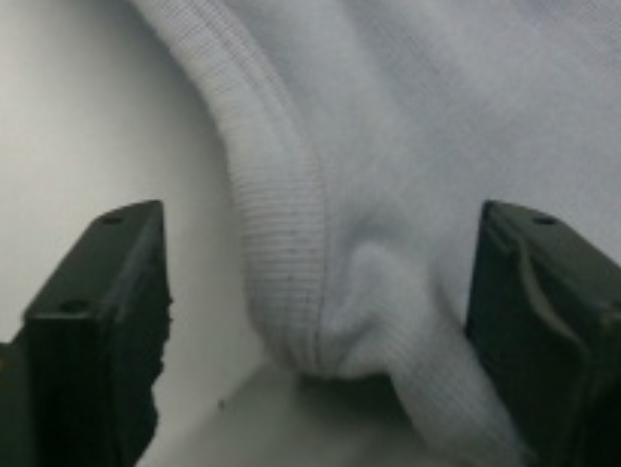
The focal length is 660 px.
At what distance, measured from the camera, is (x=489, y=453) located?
97mm

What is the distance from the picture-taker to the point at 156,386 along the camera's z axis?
0.404 ft

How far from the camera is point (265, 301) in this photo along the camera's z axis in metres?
0.101

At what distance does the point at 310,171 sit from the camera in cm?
10.7

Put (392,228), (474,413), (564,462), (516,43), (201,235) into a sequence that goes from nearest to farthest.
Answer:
(564,462) < (474,413) < (392,228) < (201,235) < (516,43)

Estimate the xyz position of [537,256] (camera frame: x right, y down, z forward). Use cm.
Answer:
(3.1, 0.3, 9.0)

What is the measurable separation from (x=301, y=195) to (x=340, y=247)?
0.011m

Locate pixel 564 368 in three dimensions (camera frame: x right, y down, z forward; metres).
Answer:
(0.030, 0.016, 0.079)

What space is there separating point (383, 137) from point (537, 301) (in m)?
0.057

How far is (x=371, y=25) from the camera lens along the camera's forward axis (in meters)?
0.157

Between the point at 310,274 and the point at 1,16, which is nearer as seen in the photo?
the point at 310,274

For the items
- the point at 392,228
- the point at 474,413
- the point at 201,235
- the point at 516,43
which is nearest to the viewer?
the point at 474,413

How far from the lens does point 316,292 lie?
0.101 meters

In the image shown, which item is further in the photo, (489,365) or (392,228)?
(392,228)

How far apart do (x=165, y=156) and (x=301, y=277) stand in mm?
69

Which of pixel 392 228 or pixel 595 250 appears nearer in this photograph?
pixel 595 250

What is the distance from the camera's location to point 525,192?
145mm

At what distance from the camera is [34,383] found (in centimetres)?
7.3

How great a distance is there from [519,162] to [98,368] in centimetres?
10.8

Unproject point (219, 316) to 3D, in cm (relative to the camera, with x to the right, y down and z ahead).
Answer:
(-1.9, 1.7, 13.3)

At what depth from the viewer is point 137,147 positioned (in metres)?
0.157

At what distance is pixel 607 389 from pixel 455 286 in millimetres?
43

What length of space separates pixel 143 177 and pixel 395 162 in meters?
0.059
